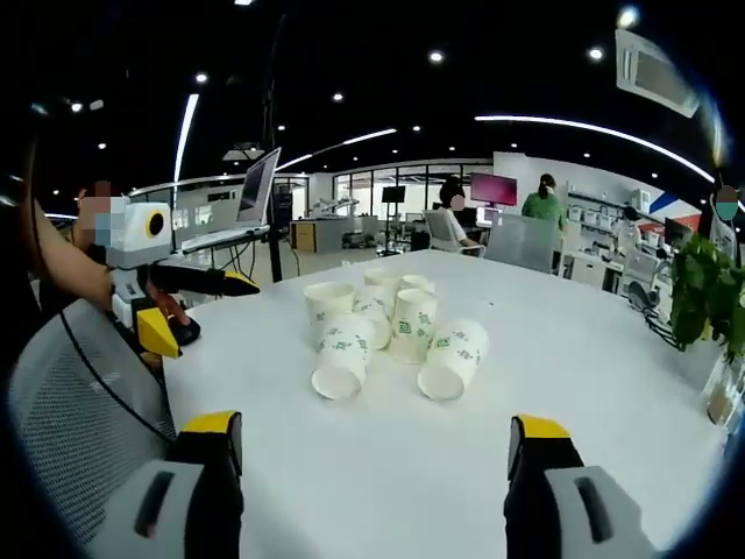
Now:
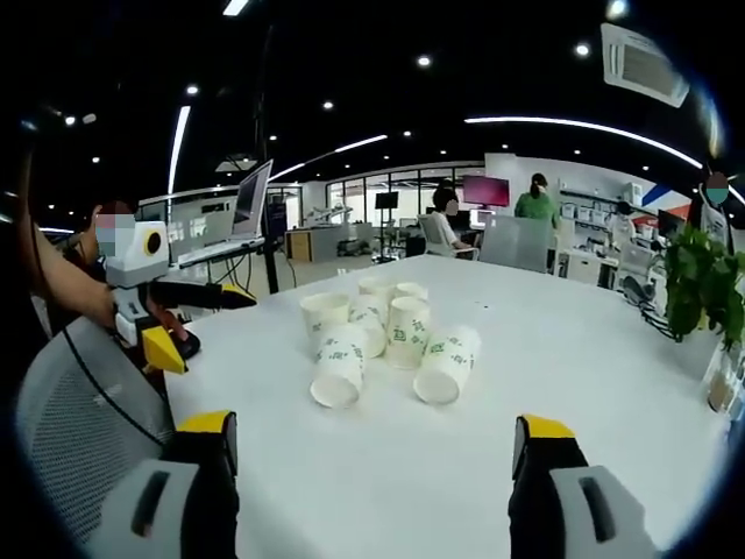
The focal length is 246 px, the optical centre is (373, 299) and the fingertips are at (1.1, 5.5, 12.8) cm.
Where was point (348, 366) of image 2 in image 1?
[352, 358]
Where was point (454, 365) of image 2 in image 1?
[460, 360]
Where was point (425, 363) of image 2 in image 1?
[430, 358]
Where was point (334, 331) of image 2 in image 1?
[338, 321]
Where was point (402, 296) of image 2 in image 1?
[408, 288]
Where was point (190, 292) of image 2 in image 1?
[191, 277]
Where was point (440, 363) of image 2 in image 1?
[446, 358]
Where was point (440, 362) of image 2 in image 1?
[446, 357]
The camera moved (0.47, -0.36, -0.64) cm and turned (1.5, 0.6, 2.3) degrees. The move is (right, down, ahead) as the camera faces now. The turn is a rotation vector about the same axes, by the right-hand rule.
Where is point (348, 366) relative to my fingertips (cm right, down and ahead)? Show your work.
Match in image 1: (352, 358)
Lens distortion: small
Without the rotation = (352, 358) rotated by (-1.5, -0.6, -2.3) degrees = (352, 366)
Disparity in x = 352 - 348 = 4 px, too small to triangulate
Estimated depth: about 24.6 cm
Right of the camera: about -2.6 cm
Down from the camera: about 6.9 cm
From the fingertips = (right, down, depth) - fingertips = (-2.6, 6.9, 24.6) - (1.1, 5.5, 12.8) = (-3.7, 1.4, 11.8) cm
If I closed now, would that point be between the fingertips? no
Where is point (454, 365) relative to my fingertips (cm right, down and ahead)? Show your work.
Match in image 1: (460, 360)
Lens distortion: small
Without the rotation = (460, 360) rotated by (-1.5, -0.6, -2.3) degrees = (460, 363)
Disparity in x = 460 - 454 = 6 px, too small to triangulate
Estimated depth: about 23.9 cm
Right of the camera: about 8.4 cm
Down from the camera: about 6.8 cm
From the fingertips = (right, down, depth) - fingertips = (8.4, 6.8, 23.9) - (1.1, 5.5, 12.8) = (7.3, 1.3, 11.1) cm
If I closed now, would that point be between the fingertips? no
